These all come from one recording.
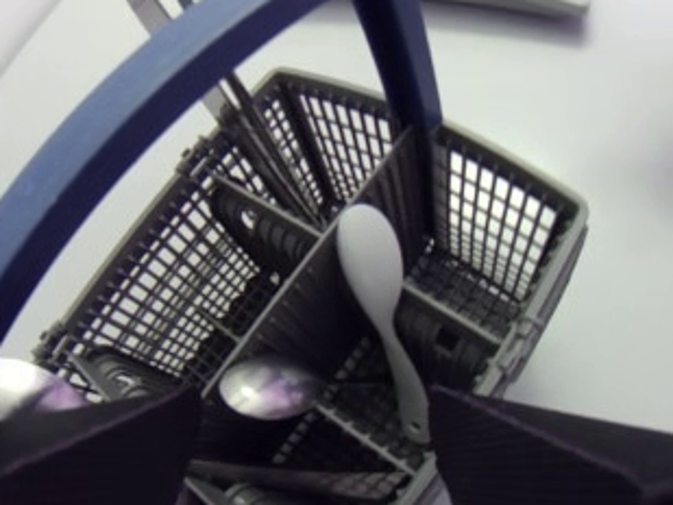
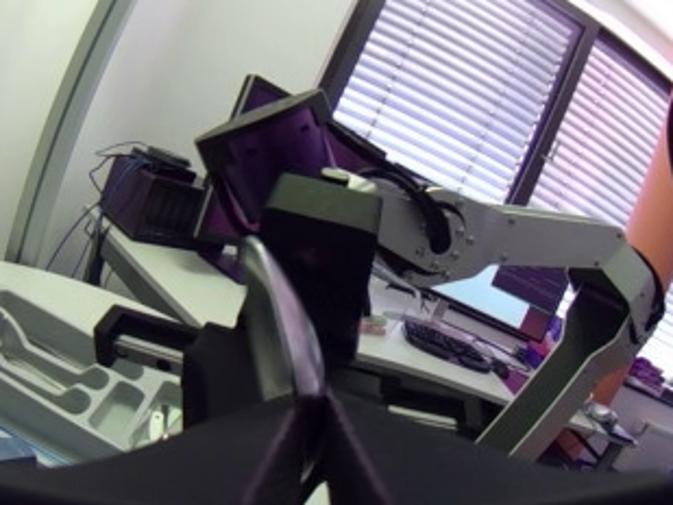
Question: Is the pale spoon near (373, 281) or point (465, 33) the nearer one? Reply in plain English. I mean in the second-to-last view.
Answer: The pale spoon near (373, 281), by the look of it.

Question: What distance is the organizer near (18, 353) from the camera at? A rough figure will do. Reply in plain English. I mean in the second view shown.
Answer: Estimated at 55 centimeters.

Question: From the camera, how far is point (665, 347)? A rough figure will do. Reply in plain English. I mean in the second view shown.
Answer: That's 267 centimeters.

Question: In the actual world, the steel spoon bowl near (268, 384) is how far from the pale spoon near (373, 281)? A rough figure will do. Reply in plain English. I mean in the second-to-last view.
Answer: 5 centimeters or so.

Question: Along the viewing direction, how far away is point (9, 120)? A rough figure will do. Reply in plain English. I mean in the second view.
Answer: Depth: 96 centimeters.

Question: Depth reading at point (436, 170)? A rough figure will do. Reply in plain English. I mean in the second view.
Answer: Roughly 249 centimeters.

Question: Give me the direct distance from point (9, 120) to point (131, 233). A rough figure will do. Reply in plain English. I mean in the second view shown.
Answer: Just about 48 centimeters.

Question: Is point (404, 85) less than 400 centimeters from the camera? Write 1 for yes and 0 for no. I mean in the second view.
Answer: 1

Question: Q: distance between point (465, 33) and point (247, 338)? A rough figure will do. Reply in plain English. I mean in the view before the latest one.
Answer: My estimate is 32 centimeters.

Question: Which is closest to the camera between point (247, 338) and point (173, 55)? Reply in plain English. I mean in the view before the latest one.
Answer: Should be point (173, 55).

